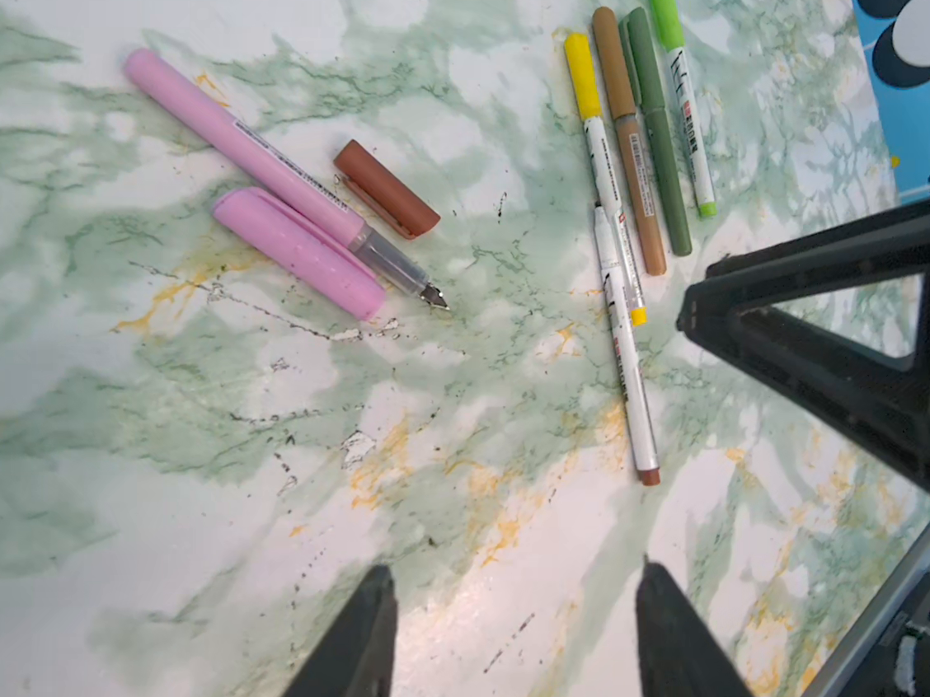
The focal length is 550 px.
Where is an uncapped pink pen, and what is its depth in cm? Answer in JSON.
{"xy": [279, 175], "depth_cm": 17.9}
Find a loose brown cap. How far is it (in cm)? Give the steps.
Pixel: (386, 188)
Edges: (339, 151), (427, 232)
Size in the image = √((427 - 339)² + (232 - 151)²) = 120 px
Actual size ≈ 4.1 cm
Distance = focal length · actual size / size in the image = 550 · 4.1 / 120 = 18.8 cm
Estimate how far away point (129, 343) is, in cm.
15.4
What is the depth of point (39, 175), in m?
0.148
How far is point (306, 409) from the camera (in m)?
0.180
